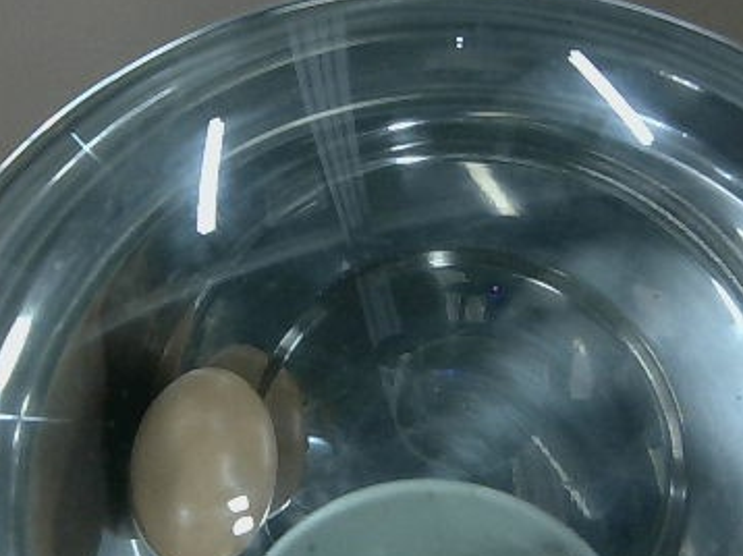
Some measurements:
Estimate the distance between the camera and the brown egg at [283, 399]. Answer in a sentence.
The depth is 299 mm.
